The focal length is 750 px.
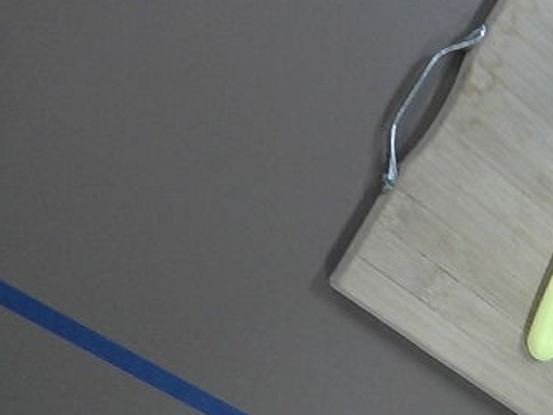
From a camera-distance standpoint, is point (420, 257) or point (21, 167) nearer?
point (21, 167)

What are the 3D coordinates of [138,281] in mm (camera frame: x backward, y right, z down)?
(-392, -70, 38)

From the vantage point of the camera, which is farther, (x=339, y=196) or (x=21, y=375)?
(x=339, y=196)

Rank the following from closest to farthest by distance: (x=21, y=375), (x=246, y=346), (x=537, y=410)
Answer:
(x=21, y=375) → (x=246, y=346) → (x=537, y=410)

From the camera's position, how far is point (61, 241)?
38.3cm

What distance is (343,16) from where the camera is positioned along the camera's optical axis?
42.4 centimetres

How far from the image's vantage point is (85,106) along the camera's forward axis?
1.272ft

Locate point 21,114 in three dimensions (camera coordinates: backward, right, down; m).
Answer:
(-0.380, -0.123, -0.045)

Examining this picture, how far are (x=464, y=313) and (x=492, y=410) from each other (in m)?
0.071

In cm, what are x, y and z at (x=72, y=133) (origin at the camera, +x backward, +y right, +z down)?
(-38.6, -10.1, -3.7)

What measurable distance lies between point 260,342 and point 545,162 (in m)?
0.201

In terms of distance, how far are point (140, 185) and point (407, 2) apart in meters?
0.186

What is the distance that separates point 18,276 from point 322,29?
206 mm

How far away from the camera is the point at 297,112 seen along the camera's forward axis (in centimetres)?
41.5

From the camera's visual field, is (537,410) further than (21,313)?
Yes

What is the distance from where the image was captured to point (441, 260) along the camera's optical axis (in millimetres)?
420

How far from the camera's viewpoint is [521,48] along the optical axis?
43.6cm

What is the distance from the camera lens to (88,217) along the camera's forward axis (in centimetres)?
38.7

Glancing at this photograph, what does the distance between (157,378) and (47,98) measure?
0.498ft

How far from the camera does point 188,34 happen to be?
0.401 m

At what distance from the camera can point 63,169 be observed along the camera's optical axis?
0.384 meters

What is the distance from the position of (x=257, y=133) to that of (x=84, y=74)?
9.2 cm

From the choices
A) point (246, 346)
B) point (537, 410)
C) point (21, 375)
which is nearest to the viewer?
point (21, 375)
